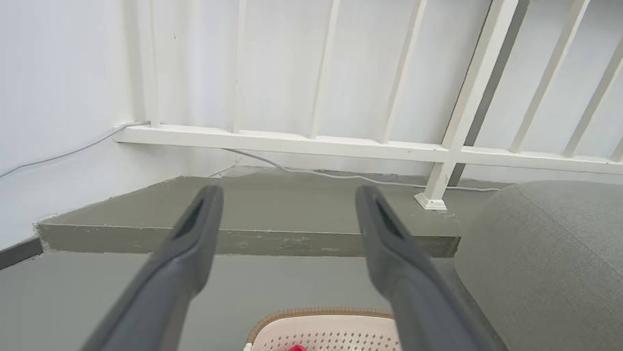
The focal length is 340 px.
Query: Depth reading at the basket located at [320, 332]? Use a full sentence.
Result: Looking through the camera, the basket located at [320, 332] is about 53.4cm away.
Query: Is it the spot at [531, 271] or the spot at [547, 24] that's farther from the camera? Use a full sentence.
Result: Given the spot at [531, 271] and the spot at [547, 24], the farther one from the lens is the spot at [547, 24].
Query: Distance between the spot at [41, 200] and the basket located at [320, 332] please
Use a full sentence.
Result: Measured in 3D, the distance from the spot at [41, 200] to the basket located at [320, 332] is 63.4cm.
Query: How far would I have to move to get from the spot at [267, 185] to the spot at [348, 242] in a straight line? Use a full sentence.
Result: The distance separating the spot at [267, 185] and the spot at [348, 242] is roughly 29.0cm.
